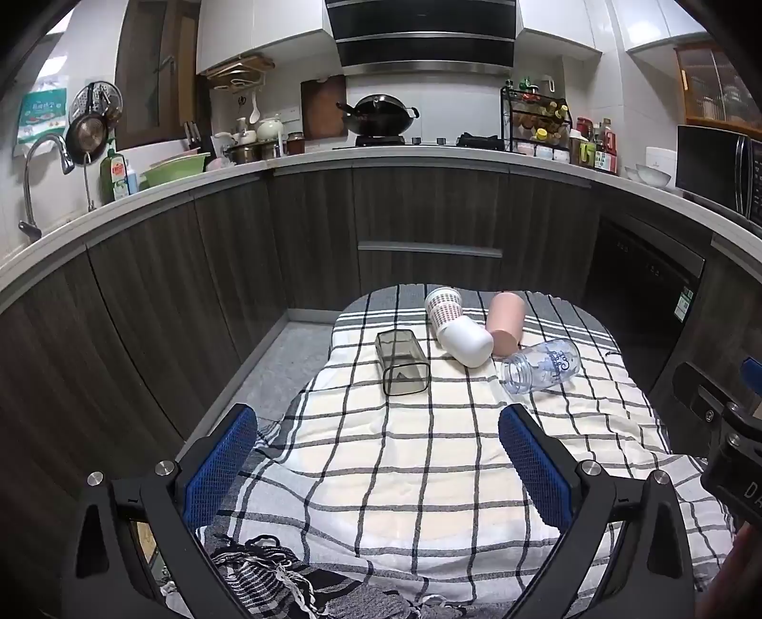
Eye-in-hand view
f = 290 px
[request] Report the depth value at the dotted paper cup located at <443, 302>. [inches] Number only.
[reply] 20.4
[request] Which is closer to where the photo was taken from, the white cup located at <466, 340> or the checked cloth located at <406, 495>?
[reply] checked cloth
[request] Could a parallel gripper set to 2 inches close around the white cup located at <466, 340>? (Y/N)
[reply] N
